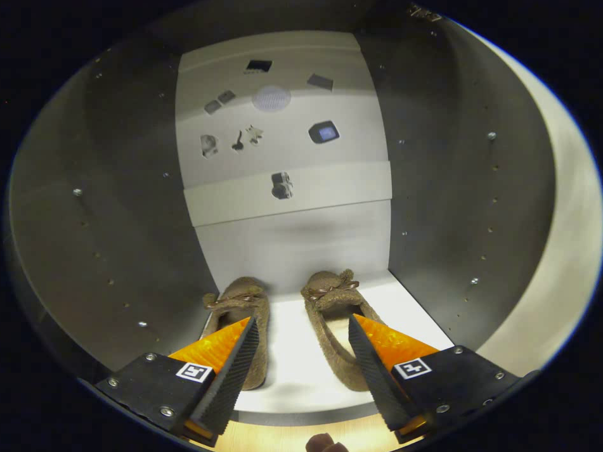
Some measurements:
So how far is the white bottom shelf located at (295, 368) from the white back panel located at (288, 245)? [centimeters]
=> 21.6 cm
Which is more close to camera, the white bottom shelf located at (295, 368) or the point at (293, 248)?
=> The white bottom shelf located at (295, 368)
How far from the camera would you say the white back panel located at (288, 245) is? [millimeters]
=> 337 mm
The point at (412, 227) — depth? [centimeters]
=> 27.1 cm
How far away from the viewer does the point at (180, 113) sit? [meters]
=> 0.257 m
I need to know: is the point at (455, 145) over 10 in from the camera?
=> No
